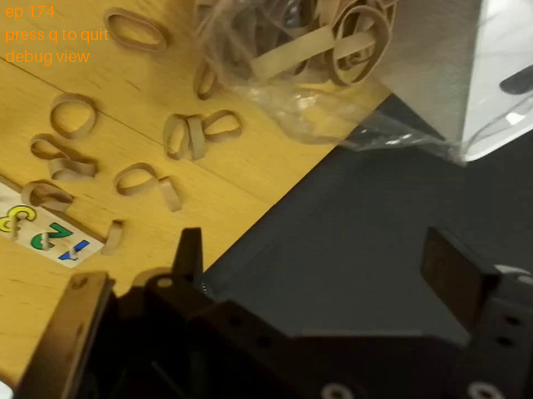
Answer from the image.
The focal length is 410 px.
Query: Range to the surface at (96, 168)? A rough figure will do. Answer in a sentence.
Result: Relative to the camera, the surface at (96, 168) sits at a depth of 0.41 m.
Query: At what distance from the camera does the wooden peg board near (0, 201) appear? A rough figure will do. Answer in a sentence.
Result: Along the camera's viewing axis, the wooden peg board near (0, 201) is 0.38 m out.
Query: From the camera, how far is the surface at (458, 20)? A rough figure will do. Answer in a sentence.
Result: The picture puts the surface at (458, 20) at a depth of 0.29 m.
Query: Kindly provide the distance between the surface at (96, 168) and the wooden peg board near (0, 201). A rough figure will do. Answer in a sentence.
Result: The 3D distance between the surface at (96, 168) and the wooden peg board near (0, 201) comes to 0.09 m.
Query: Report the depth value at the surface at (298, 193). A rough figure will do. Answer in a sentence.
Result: The depth of the surface at (298, 193) is 0.58 m.
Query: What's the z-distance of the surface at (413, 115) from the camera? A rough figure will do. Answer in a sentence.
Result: The depth of the surface at (413, 115) is 0.52 m.
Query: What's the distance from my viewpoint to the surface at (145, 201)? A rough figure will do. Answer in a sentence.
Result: The range from the camera to the surface at (145, 201) is 0.47 m.
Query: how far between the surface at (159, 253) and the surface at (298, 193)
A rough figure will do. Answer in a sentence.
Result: In the real scene, the surface at (159, 253) and the surface at (298, 193) are separated by 0.21 m, point to point.
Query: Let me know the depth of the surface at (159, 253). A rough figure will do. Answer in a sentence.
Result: The surface at (159, 253) appears at a camera distance of 0.55 m.
